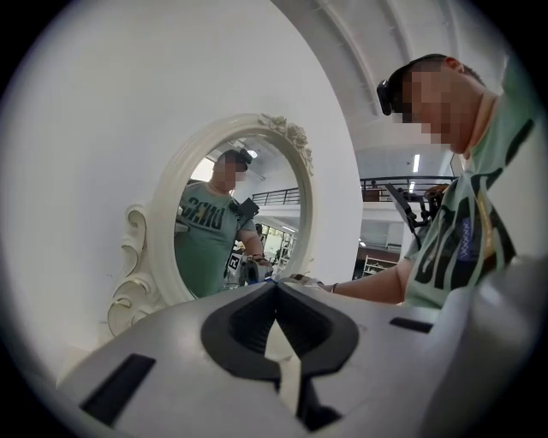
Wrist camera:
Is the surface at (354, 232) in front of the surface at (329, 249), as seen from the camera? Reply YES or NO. NO.
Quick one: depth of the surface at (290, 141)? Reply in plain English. Looking through the camera, the surface at (290, 141) is about 40.8 cm away.
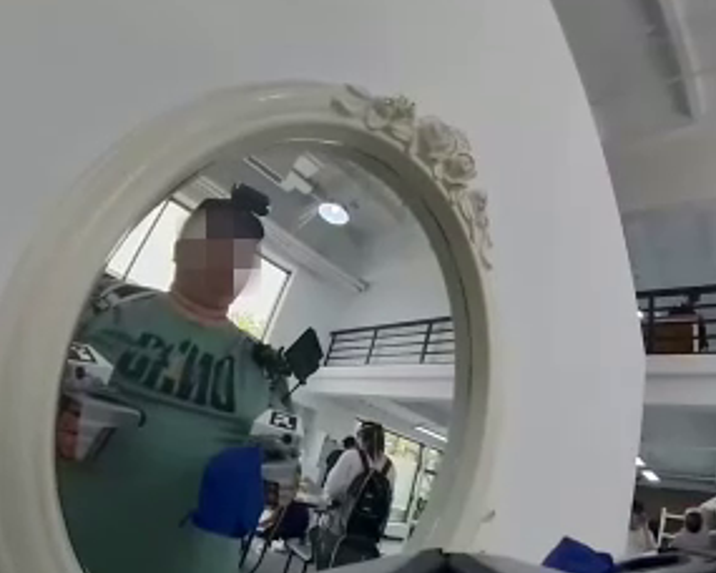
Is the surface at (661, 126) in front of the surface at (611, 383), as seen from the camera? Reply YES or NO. NO.
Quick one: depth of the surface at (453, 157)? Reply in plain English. Looking through the camera, the surface at (453, 157) is about 47.3 cm away.
